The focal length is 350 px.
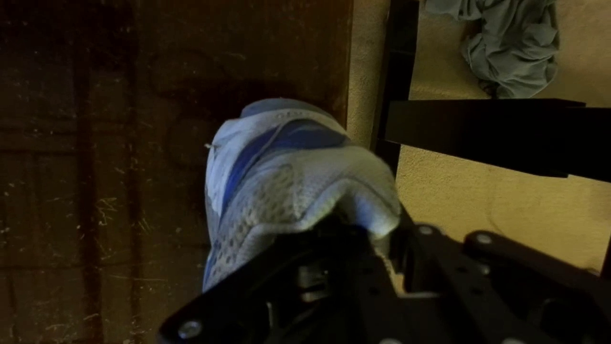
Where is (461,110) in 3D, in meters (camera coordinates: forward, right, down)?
(0.615, 0.269, -0.111)

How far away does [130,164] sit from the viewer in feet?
0.627

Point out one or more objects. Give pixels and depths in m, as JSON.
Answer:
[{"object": "carpet", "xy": [477, 210], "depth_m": 1.194}]

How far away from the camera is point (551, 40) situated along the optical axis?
0.990m

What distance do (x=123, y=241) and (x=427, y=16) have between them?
1.056m

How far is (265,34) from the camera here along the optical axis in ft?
0.637

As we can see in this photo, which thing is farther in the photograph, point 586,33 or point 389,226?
point 586,33

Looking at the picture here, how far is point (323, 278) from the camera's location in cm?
12.2

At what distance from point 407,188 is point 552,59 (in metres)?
0.574

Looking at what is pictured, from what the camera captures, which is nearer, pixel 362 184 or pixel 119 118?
pixel 362 184

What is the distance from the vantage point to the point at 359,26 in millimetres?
972

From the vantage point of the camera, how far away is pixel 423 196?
3.732 feet

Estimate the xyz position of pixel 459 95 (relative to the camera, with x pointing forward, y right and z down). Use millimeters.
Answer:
(1081, 468, -243)

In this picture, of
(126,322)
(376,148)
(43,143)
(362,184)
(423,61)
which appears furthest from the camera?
(423,61)

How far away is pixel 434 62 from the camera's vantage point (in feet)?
3.423

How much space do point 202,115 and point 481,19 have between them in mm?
1105

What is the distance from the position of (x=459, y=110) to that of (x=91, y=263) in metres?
0.596

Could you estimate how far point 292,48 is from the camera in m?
0.199
